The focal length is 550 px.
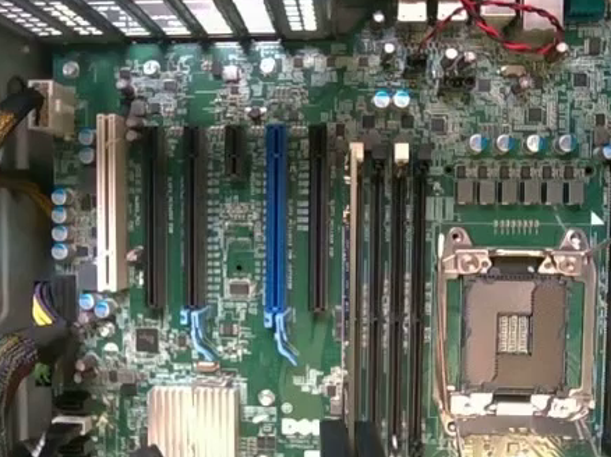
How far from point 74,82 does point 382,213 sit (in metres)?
0.169

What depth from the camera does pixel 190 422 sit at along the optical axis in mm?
273

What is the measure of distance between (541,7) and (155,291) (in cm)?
21.8

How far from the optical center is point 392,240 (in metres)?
0.268

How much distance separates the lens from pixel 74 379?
0.273 meters

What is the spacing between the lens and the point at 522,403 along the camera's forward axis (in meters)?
0.266

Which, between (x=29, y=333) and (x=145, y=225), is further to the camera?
(x=145, y=225)

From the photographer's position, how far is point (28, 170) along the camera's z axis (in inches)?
10.50

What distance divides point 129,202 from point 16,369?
0.101 meters

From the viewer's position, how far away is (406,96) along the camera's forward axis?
0.260 m

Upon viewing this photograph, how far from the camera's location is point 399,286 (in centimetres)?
26.6

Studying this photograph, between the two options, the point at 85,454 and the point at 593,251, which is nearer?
the point at 593,251

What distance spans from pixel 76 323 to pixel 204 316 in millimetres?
66

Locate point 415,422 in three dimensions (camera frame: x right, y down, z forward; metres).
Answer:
(0.054, 0.097, 0.271)

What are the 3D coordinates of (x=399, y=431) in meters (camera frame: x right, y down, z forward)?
(0.047, 0.101, 0.271)

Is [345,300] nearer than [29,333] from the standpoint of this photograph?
No

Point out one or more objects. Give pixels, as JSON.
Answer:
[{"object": "ram", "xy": [353, 283]}]

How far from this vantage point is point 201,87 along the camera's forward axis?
10.85 inches
